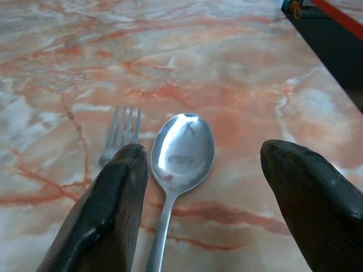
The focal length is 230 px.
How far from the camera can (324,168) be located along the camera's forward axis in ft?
0.227

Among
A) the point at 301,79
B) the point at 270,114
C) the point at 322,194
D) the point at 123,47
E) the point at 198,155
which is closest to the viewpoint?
the point at 322,194

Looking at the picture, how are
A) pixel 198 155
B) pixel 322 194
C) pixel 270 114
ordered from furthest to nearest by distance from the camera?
pixel 270 114
pixel 198 155
pixel 322 194

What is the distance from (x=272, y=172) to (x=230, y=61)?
193 millimetres

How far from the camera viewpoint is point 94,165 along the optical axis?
150mm

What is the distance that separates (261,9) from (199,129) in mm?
390

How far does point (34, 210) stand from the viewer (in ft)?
0.417

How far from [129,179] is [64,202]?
0.081 m

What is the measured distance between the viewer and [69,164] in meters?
0.151

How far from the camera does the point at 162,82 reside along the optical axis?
227 millimetres

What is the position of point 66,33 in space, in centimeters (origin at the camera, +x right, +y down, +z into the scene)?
(-17.4, -15.5, 34.6)

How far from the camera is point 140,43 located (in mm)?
308

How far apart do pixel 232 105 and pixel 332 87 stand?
0.100m

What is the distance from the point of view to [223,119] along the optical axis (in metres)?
0.180

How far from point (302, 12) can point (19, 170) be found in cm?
102.8

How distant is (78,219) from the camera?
0.190 ft

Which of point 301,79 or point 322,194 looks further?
point 301,79

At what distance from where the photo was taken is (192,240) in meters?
0.112

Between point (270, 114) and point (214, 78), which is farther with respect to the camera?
point (214, 78)

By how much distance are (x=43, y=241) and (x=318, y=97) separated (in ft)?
0.738

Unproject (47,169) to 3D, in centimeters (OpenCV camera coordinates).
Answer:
(-8.7, 2.2, 14.8)

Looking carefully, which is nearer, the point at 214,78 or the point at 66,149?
the point at 66,149

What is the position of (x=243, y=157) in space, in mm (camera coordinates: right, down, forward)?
(41, 14, 150)
